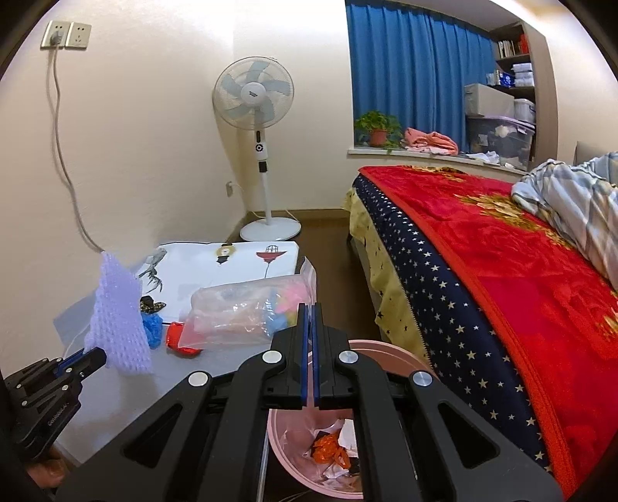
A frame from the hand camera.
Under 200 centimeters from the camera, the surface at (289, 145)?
yes
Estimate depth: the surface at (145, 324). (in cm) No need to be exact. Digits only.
35
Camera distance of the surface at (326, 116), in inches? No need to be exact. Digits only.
54
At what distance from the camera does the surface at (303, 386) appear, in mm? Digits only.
68
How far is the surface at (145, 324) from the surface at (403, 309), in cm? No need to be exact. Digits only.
50
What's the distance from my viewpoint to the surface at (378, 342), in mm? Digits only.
354
